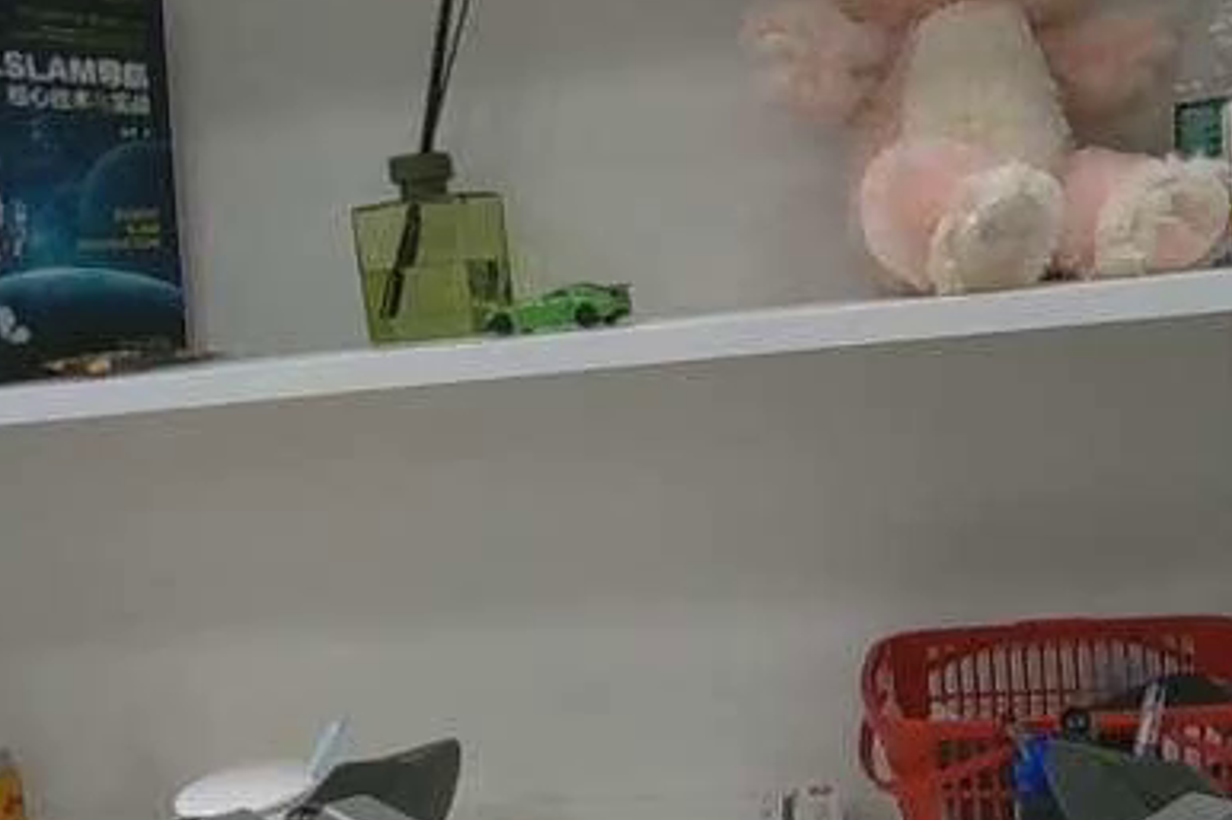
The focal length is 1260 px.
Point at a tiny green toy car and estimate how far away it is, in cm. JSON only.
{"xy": [563, 307], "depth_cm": 27.2}
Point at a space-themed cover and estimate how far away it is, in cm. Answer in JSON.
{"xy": [7, 74], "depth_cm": 29.9}
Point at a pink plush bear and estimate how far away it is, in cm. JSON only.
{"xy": [946, 36], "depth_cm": 26.6}
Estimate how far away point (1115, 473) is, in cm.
32.4
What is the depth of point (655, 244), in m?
0.329
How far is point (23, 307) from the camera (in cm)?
30.5
